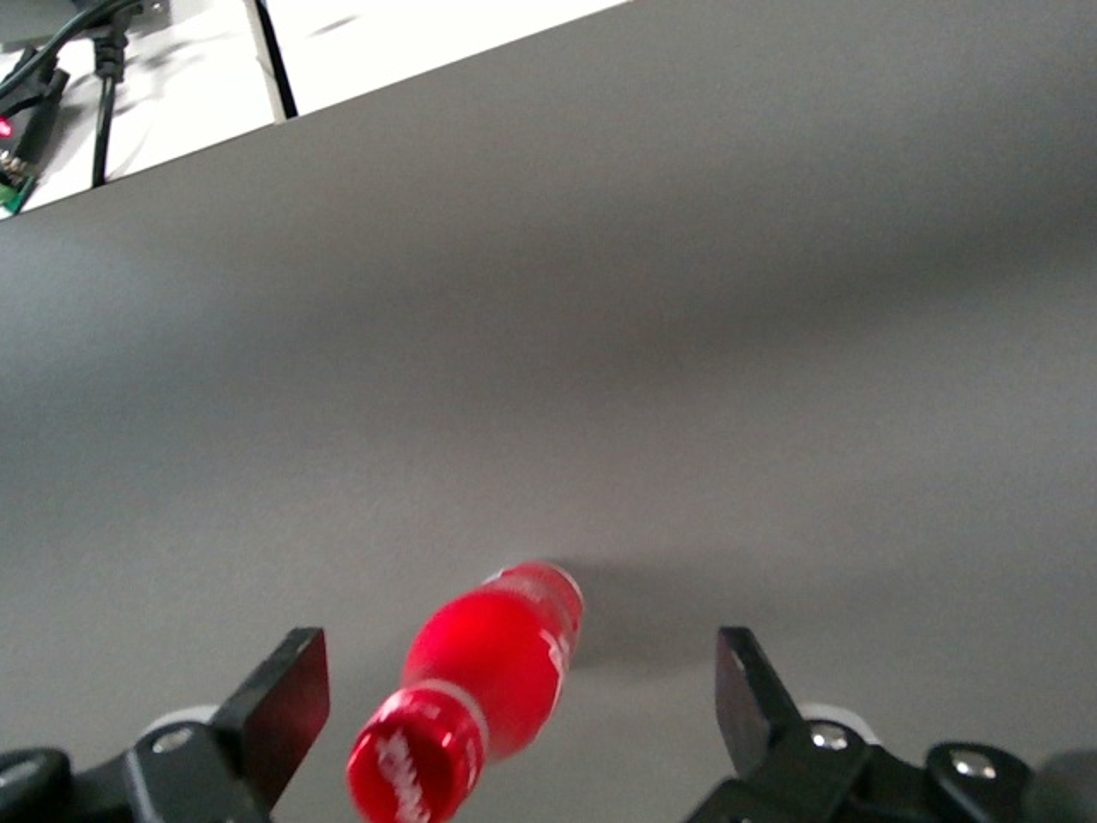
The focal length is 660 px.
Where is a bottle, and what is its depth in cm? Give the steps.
Position in the image: (485, 667)
Endpoints: (406, 659), (534, 736)
Size in the image = sqrt((534 - 406)**2 + (736 - 659)**2) = 149 px
True size ~ 4.4 cm
Depth = focal length * true size / size in the image = 660 * 4.4 / 149 = 19.5 cm
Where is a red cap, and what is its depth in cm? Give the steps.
Position in the image: (417, 758)
Endpoints: (352, 751), (484, 751)
Size in the image = 484 - 352 = 132 px
True size ~ 3.0 cm
Depth = focal length * true size / size in the image = 660 * 3.0 / 132 = 15.0 cm
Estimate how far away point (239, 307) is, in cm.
35.1
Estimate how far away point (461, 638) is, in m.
0.194
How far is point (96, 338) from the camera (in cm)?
35.7
